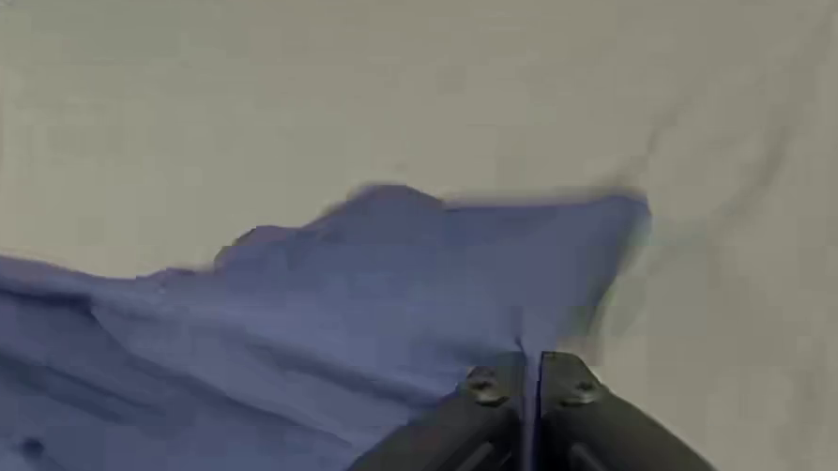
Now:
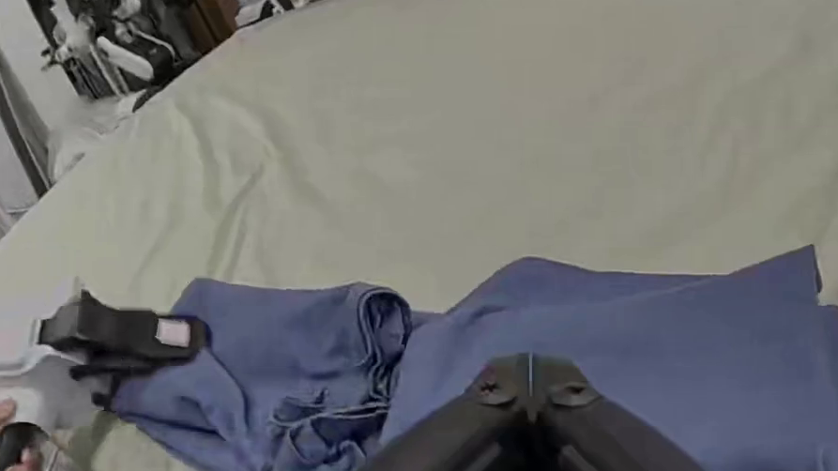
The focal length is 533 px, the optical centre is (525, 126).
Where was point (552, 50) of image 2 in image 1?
[261, 77]
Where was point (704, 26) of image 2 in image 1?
[427, 77]
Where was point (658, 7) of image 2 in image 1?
[395, 27]
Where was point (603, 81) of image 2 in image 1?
[285, 150]
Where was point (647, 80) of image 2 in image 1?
[326, 164]
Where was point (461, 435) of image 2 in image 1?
on the gripper
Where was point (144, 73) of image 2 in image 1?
out of view
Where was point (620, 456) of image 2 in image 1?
on the gripper
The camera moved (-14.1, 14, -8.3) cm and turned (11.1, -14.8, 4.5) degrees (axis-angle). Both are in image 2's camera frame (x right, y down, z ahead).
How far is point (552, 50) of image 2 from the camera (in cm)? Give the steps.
Same point in image 1: (261, 77)
Lens distortion: too large to triangulate
Depth by eye ~ 56.0 cm
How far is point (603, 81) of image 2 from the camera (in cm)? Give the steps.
Same point in image 1: (285, 150)
Lens distortion: too large to triangulate
Depth by eye ~ 46.6 cm
